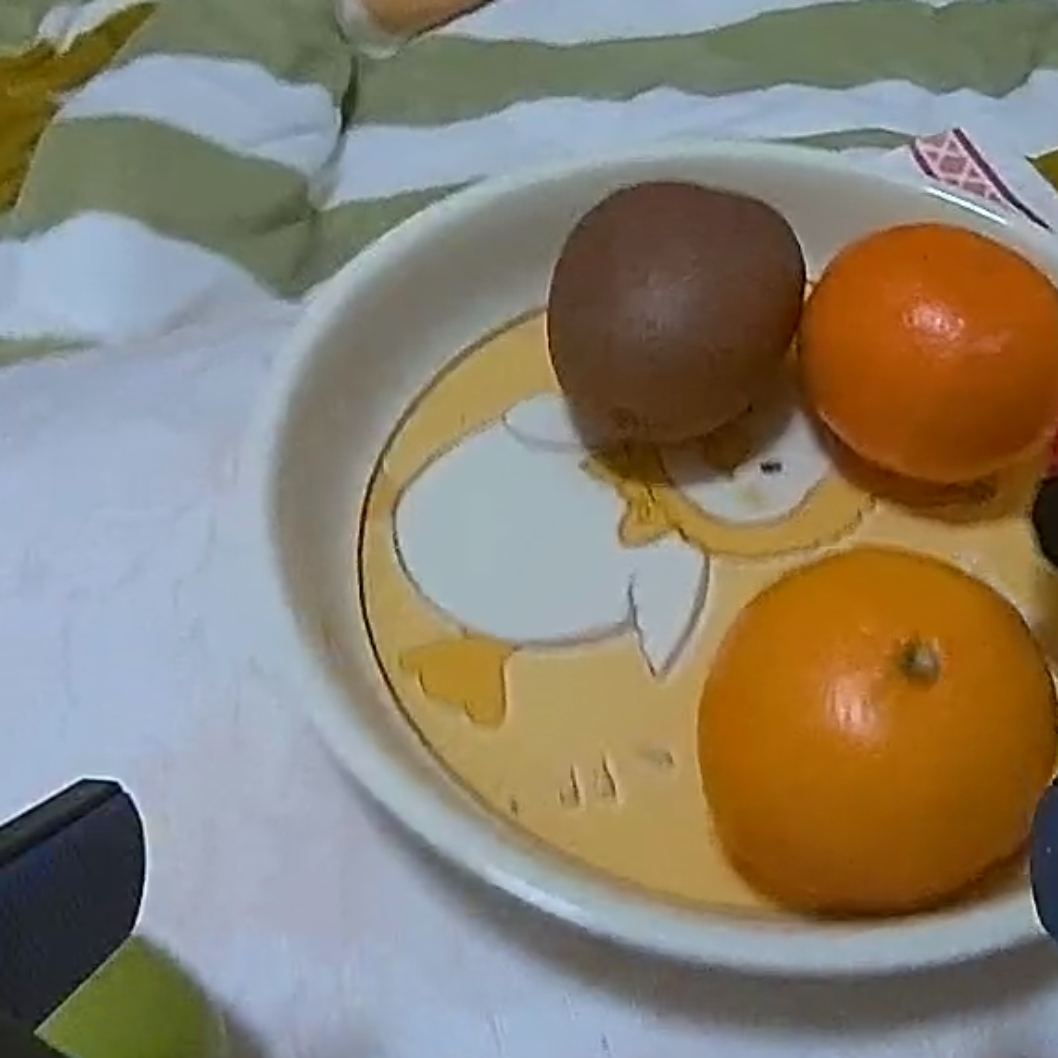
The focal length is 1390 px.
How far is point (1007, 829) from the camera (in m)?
0.202
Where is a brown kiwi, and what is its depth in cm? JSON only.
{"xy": [673, 310], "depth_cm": 27.3}
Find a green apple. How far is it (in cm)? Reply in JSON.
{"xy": [147, 1029], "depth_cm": 17.0}
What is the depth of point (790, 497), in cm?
28.4
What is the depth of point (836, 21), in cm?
75.5
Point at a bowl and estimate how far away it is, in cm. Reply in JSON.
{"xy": [415, 360], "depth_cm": 29.5}
